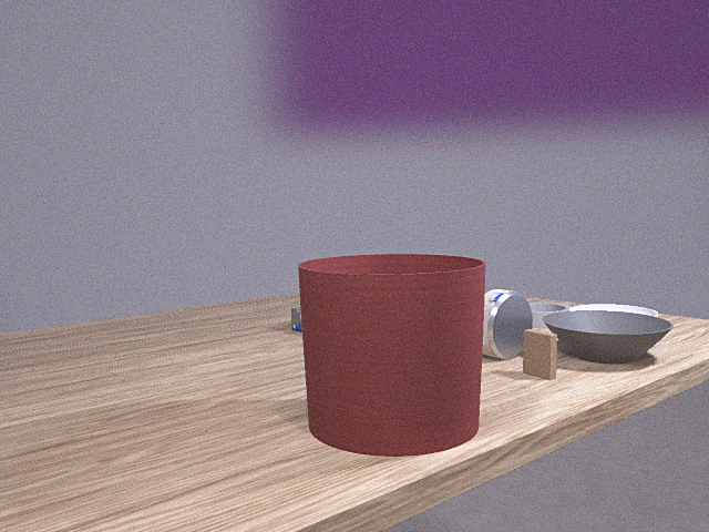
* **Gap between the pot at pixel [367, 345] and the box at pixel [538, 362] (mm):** 141 millimeters
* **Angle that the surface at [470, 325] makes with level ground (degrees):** 88°
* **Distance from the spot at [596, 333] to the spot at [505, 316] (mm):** 106 millimeters
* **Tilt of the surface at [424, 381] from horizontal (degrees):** 88°
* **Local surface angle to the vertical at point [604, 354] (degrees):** 45°
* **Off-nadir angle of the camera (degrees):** 84°
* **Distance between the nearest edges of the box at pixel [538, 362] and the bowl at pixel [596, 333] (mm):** 49 millimeters
